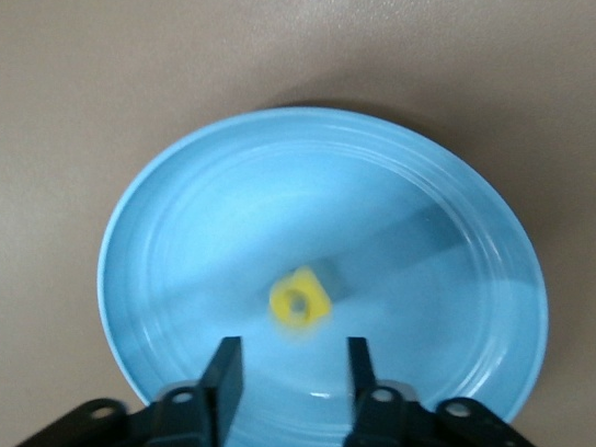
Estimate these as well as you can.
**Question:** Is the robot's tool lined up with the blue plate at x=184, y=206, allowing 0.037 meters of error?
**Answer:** No

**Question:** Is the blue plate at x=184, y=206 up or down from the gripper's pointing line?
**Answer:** Up

